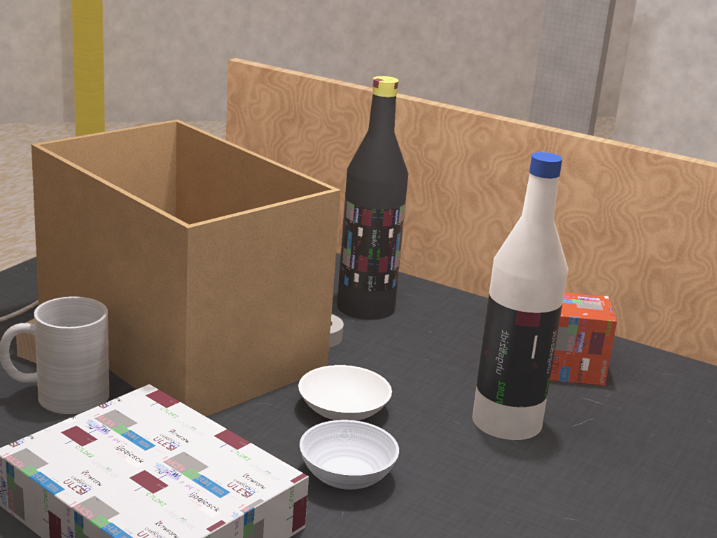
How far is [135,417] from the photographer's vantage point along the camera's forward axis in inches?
41.09

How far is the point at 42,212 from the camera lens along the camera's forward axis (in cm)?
126.5

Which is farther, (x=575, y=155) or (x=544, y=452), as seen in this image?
(x=575, y=155)

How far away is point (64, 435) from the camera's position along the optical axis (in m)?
1.007

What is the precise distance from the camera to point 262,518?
943mm

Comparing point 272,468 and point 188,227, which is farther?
point 188,227

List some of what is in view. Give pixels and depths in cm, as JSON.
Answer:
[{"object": "bottle", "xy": [523, 314], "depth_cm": 110.5}]

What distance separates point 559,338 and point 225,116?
3.727 metres

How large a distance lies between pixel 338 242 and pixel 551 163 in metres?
0.765

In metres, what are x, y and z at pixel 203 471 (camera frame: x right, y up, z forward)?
(-0.137, -0.178, 0.972)

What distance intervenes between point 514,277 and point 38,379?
50.4 cm

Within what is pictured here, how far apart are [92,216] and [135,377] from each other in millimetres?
179

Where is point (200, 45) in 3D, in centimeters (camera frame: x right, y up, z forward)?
(-66.9, 94.5, 466.7)

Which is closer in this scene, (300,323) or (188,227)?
(188,227)

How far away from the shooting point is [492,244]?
165.5cm

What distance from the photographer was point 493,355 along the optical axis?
1.138 meters

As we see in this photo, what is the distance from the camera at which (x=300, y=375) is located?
4.082ft

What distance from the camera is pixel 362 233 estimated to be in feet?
4.441
